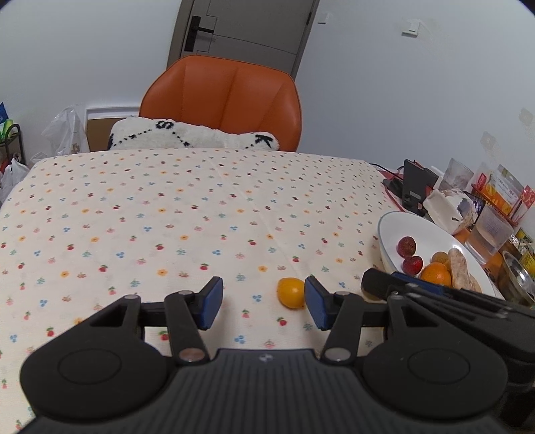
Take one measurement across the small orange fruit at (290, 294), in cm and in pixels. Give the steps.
True size ≈ 2.6 cm
Edges: (290, 277), (291, 309)
Apparent size = sqrt((291 - 290)^2 + (309 - 277)^2) = 32 px
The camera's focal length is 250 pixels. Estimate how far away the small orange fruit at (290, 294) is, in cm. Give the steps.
Depth = focal length * true size / apparent size = 250 * 2.6 / 32 = 20.3 cm
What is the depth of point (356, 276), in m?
0.244
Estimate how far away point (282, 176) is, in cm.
38.9
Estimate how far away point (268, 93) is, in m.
0.658
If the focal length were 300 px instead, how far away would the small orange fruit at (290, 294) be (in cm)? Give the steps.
Depth = focal length * true size / apparent size = 300 * 2.6 / 32 = 24.4 cm
